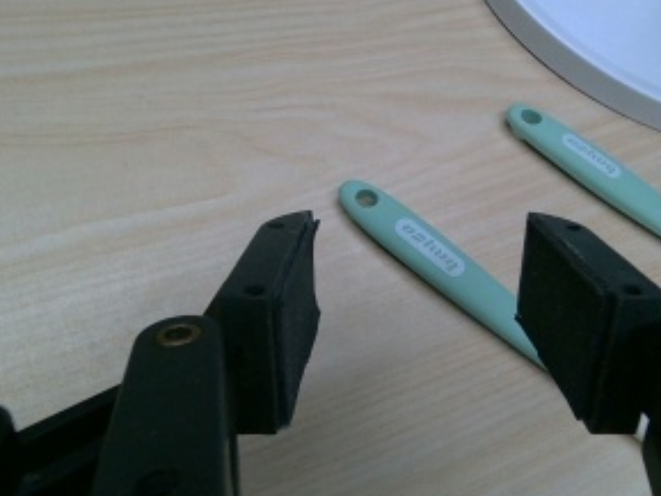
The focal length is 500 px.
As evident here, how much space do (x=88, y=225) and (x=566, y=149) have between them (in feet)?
0.515

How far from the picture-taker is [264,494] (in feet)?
0.384

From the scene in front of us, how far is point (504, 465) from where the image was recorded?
0.409ft

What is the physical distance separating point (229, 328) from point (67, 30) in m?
0.153

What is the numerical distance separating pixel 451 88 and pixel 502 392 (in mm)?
117

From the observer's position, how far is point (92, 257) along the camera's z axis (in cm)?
14.2

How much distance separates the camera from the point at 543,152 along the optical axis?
0.175 metres

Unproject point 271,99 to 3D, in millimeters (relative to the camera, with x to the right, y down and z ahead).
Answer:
(-20, -52, 177)

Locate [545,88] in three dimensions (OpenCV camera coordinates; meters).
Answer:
(0.089, -0.066, 0.197)

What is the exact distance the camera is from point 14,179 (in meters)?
0.151

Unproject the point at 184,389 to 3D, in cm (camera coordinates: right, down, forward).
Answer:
(-1.8, 1.8, 6.4)

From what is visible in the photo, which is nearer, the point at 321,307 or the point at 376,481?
the point at 376,481

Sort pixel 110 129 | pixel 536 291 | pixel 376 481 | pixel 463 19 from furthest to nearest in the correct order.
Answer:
pixel 463 19, pixel 110 129, pixel 376 481, pixel 536 291

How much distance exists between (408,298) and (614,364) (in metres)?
0.074

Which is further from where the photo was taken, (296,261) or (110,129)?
(110,129)

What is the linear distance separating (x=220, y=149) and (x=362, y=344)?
7.7 cm

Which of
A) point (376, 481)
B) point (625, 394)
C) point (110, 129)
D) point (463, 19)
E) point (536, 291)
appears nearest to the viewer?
point (625, 394)

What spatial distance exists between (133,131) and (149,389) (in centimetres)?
12.0

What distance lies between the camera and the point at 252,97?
6.93 inches

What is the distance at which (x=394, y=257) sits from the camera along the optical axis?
15.1 cm

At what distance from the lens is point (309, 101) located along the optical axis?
7.01 inches

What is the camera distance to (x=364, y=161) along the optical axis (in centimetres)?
16.8
